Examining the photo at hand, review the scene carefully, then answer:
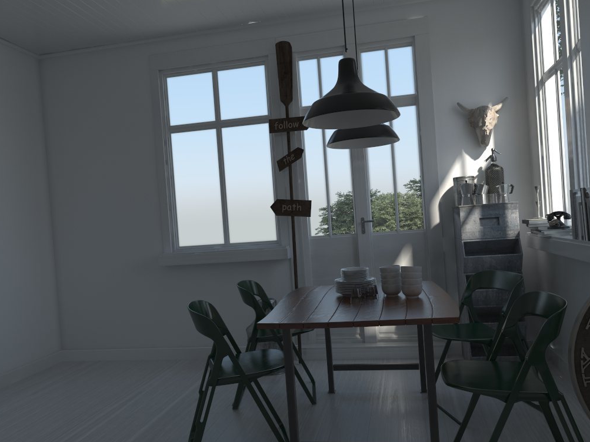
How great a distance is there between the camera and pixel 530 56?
5.01 m

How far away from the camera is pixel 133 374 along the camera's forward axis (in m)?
5.45

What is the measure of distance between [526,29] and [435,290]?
9.85 ft

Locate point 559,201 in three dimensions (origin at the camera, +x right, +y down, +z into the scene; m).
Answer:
(2.33, -0.17, 4.61)

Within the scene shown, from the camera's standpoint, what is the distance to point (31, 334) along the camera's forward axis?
5.78 metres

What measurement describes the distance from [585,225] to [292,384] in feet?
7.14

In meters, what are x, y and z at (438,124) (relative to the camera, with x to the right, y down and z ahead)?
(1.48, -0.99, 5.38)

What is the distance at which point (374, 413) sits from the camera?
3.90 m

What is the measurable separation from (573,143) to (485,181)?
4.52 feet

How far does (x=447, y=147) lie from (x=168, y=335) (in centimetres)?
372

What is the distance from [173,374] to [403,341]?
2420 millimetres

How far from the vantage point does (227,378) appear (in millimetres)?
3139

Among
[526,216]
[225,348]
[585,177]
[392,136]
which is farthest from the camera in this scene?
[526,216]

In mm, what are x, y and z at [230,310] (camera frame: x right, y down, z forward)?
(-727, 1008, 5842)

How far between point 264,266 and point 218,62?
91.8 inches

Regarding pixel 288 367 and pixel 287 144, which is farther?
pixel 287 144

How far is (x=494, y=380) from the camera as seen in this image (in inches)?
108

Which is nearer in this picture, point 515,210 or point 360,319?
point 360,319

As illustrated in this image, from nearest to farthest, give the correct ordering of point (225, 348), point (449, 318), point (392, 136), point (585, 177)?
point (449, 318) < point (225, 348) < point (585, 177) < point (392, 136)

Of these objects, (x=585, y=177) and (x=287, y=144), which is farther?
(x=287, y=144)

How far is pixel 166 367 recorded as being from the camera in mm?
5619

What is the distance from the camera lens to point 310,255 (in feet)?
18.7

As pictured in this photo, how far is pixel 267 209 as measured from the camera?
5.81 meters
